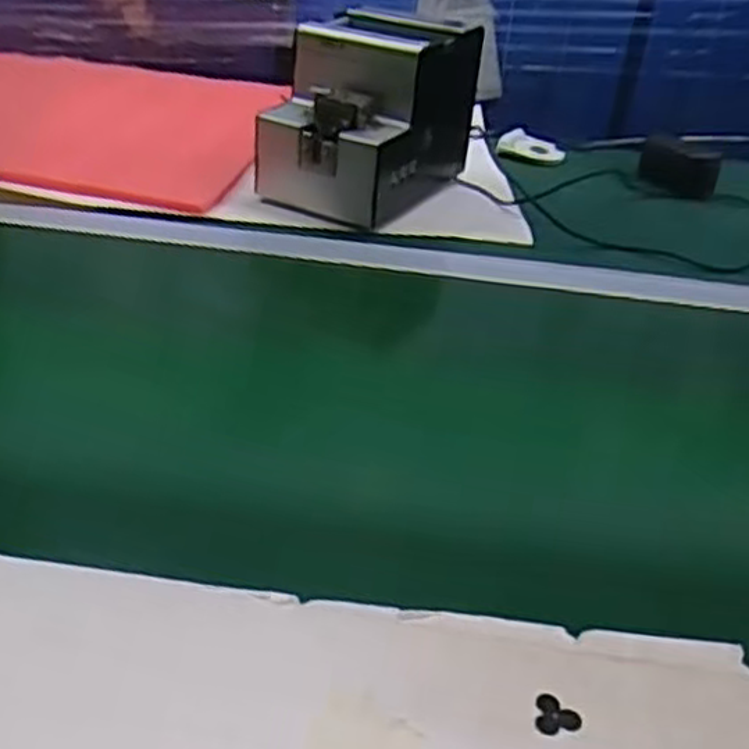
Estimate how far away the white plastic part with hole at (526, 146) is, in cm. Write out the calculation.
Edge pixels: (498, 138), (565, 155)
Actual span ≈ 7.5 cm
Apparent span = sqrt((565 - 498)^2 + (155 - 138)^2) = 69 px
Focal length ≈ 910 px
Depth = focal length * actual span / apparent span = 910 * 7.5 / 69 = 98.9 cm
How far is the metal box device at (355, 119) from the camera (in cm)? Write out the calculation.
Edge pixels: (255, 119), (471, 119)
Actual span ≈ 19.7 cm
Apparent span = 471 - 255 = 216 px
Depth = focal length * actual span / apparent span = 910 * 19.7 / 216 = 83.0 cm
